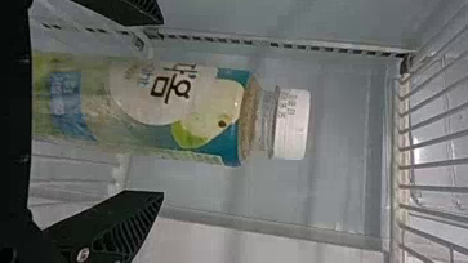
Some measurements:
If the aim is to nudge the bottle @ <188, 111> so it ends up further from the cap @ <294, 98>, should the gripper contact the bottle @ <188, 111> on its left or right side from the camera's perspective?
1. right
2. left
1. right
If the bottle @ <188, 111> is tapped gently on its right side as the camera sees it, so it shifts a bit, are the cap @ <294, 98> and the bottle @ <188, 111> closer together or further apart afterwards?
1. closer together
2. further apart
2. further apart
